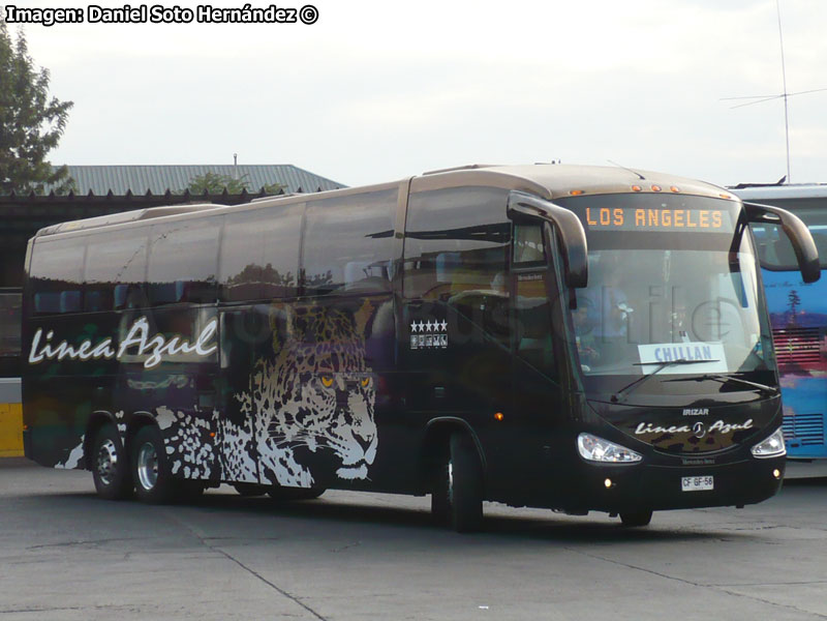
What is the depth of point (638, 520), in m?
14.570
